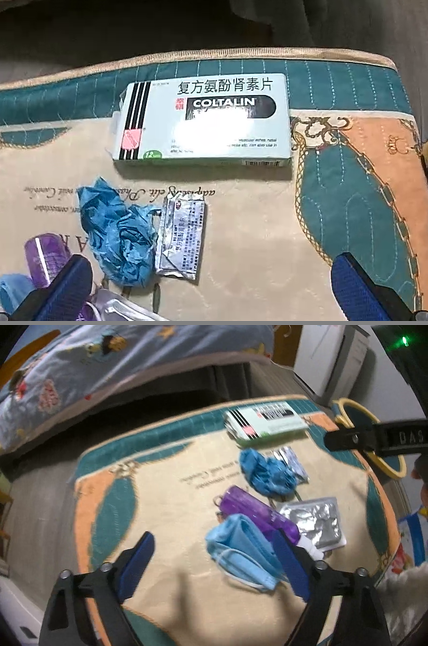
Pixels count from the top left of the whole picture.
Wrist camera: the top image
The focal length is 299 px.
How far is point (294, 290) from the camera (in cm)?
18.1
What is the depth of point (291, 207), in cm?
20.1
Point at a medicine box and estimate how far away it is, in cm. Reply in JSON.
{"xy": [203, 123], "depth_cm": 20.9}
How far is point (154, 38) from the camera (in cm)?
59.1
